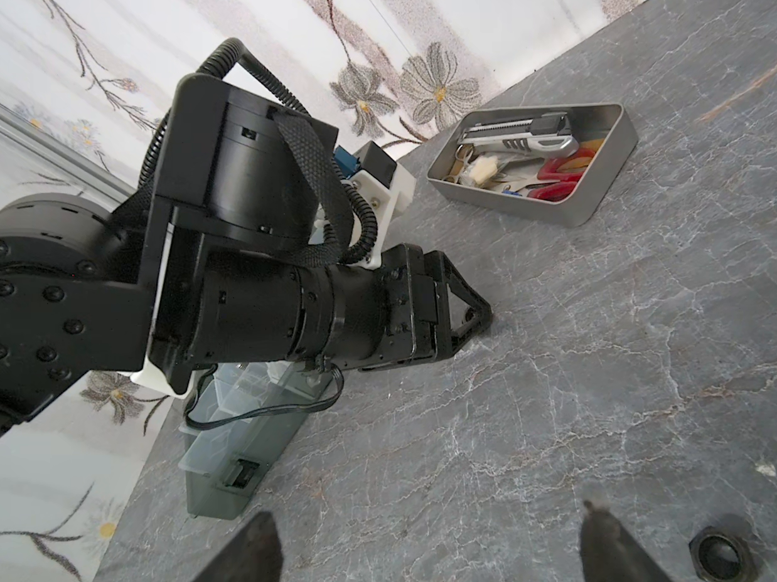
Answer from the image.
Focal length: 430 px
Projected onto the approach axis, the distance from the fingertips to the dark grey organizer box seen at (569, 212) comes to twenty-four centimetres.
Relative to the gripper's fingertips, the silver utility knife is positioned ten centimetres right, four centimetres up and thirty-two centimetres forward.
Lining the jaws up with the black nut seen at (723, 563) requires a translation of thirteen centimetres right and nine centimetres down.
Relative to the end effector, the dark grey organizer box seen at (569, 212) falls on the right.
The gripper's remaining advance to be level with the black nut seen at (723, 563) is five centimetres.
